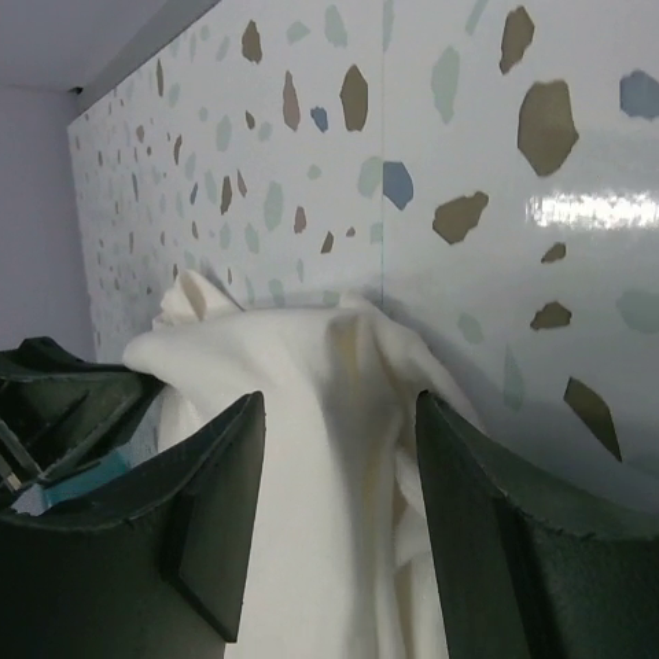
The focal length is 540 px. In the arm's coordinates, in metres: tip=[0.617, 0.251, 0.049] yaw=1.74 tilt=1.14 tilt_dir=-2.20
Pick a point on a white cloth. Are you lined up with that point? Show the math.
White cloth: pixel (341, 586)
Spot straight below the gripper: (381, 395)
Offset right in the image ≈ 0.000 m
Offset up in the image ≈ -0.057 m
Image right, in the arm's axes = (cos(yaw), sin(yaw)) = (cos(1.74), sin(1.74)) = (-0.168, 0.986)
Image up, in the arm's axes = (-sin(yaw), cos(yaw)) = (-0.986, -0.168)
Move = offset right × image right + offset up × image up = 0.000 × (-0.168, 0.986) + (-0.057) × (-0.986, -0.168) = (0.056, 0.010) m
Target = tip + move = (0.617, 0.251) + (0.056, 0.010) = (0.673, 0.261) m
Length of the move = √(0.056² + 0.010²) = 0.057 m
Lined up (within 0.02 m)? 0.057 ≥ 0.02, so no
